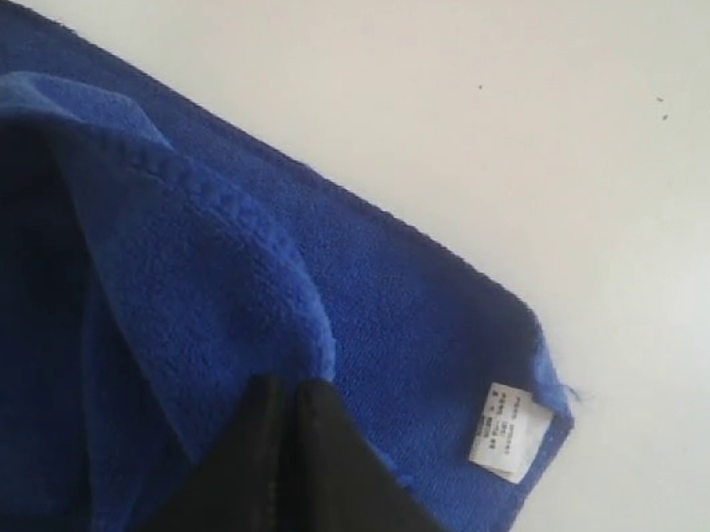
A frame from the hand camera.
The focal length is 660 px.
width check, the white tag vs 0.01 m: is it wider
Options: No | Yes
Yes
Checking: how far is the white tag from my camera right now?
Options: 0.095 m | 0.204 m
0.204 m
